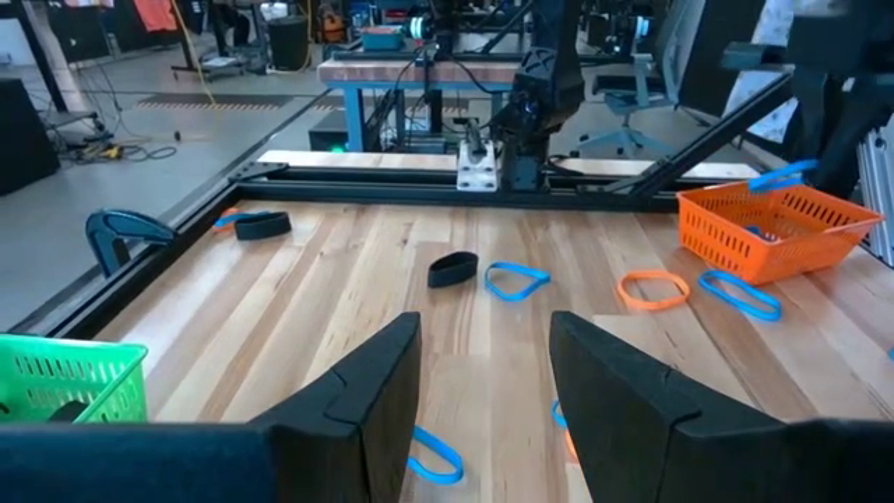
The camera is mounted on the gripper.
As seen in the frame, on which horizontal side of the fingertips is the orange basket at pixel x=824, y=235?
Answer:
right
Left or right: which lateral move takes the gripper toward the green basket at pixel x=57, y=370?
Answer:
left
Would a 20 centimetres forward shift leave the gripper's fingertips beyond the green basket at pixel x=57, y=370?
Answer:
yes
